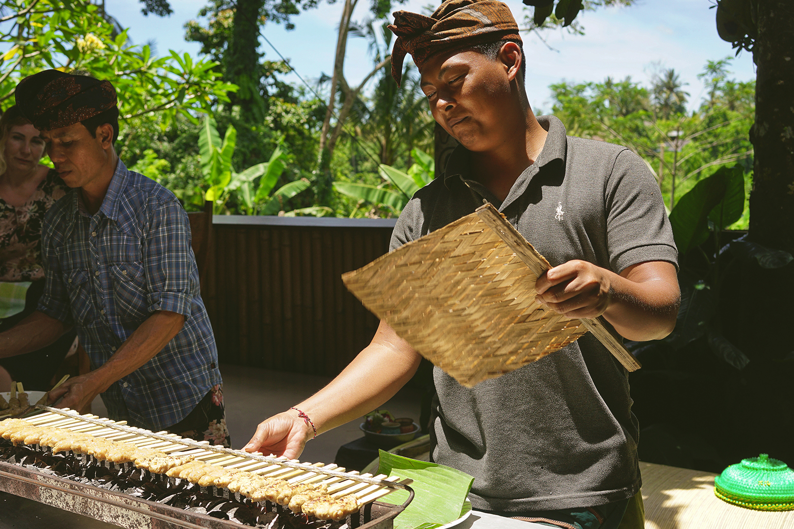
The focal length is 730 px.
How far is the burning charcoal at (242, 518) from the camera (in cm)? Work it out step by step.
Edge pixels: (227, 512), (256, 518)
True span ≈ 5.6 cm
Span in the image = sqrt((256 - 227)^2 + (518 - 512)^2) = 30 px
Distance from the camera = focal length * true span / span in the image = 730 * 5.6 / 30 = 136.3 cm
